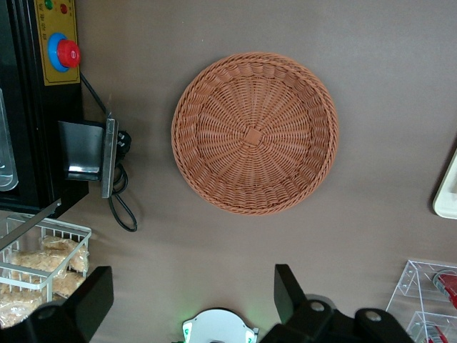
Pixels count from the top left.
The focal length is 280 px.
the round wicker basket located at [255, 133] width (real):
28.8 cm
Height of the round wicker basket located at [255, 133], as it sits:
5.9 cm
